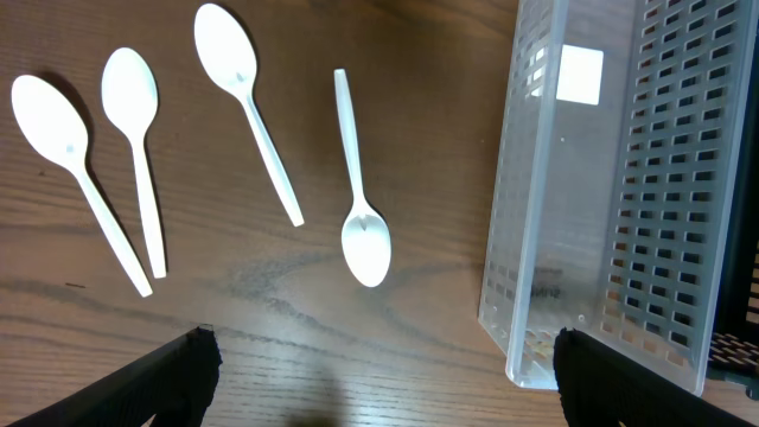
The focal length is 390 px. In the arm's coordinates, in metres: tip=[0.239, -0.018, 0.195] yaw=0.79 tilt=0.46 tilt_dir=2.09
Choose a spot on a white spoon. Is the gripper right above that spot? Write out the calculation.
White spoon: at (368, 247)
Where the gripper would land: (346, 254)
Gap right in the image ~ 0.017 m
Gap up in the image ~ 0.006 m
Image right, in the arm's axes = (cos(yaw), sin(yaw)) = (cos(0.79), sin(0.79)) = (0.704, 0.710)
Image up, in the arm's axes = (-sin(yaw), cos(yaw)) = (-0.710, 0.704)
Move = gap right * image right + gap up * image up = 0.017 * (0.704, 0.710) + 0.006 * (-0.710, 0.704) = (0.008, 0.016) m
Goal = tip + move = (0.239, -0.018) + (0.008, 0.016) = (0.247, -0.002) m
Distance to move = sqrt(0.008**2 + 0.016**2) = 0.018 m
Lined up (within 0.02 m)? 0.018 < 0.02, so yes
